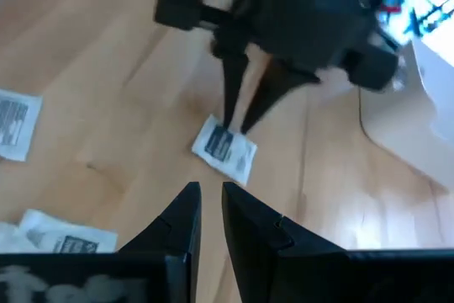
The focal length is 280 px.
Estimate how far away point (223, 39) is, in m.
0.197
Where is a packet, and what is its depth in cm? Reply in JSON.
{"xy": [224, 151], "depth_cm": 24.5}
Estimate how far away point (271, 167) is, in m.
0.261
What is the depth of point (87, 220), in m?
0.174
